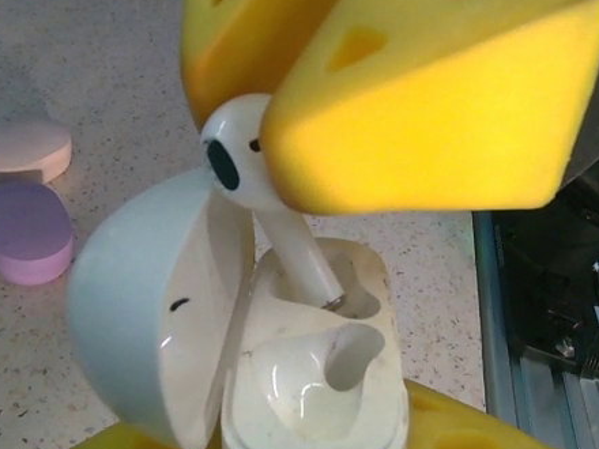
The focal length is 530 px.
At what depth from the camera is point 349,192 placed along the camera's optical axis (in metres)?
0.06

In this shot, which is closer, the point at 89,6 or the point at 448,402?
the point at 448,402

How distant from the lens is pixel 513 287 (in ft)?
1.21

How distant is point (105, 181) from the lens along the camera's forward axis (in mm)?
345

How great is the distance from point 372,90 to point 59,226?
0.26 m

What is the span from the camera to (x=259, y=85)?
7.1cm

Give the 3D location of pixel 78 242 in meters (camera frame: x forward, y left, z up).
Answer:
(0.304, 0.126, -0.010)

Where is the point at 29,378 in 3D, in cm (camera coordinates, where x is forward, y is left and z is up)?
(24.2, 12.3, -7.0)

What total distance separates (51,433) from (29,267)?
0.264 ft

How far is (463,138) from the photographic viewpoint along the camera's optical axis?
0.06m

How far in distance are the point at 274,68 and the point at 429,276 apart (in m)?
0.32

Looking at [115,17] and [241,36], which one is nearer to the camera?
[241,36]

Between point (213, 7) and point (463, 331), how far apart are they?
310mm

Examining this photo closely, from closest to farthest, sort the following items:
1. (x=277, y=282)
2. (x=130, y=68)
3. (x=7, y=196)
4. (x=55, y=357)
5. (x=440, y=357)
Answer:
(x=277, y=282) → (x=55, y=357) → (x=7, y=196) → (x=440, y=357) → (x=130, y=68)

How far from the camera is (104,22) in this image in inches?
19.38

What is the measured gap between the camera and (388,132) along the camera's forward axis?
56mm

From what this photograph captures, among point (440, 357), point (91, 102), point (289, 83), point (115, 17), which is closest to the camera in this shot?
point (289, 83)

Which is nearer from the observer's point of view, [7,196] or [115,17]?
[7,196]

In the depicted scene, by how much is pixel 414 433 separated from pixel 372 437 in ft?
0.06

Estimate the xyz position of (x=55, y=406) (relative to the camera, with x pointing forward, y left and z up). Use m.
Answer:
(0.237, 0.109, -0.081)

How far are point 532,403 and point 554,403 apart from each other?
0.02 m

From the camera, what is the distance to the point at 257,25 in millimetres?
66

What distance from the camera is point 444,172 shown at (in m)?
0.06
